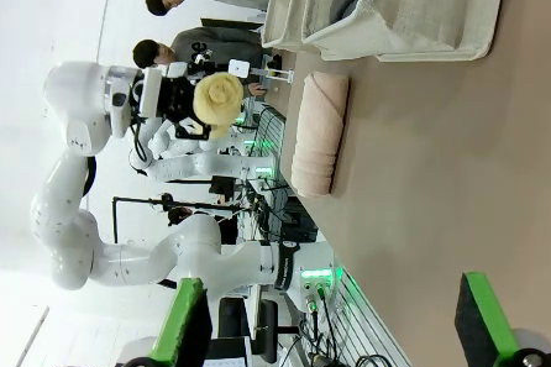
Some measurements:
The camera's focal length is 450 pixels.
the pale pink towel located at (320, 118) real-world length:
8.4 inches.
width (the pale pink towel located at (320, 118)):
2.9 inches.
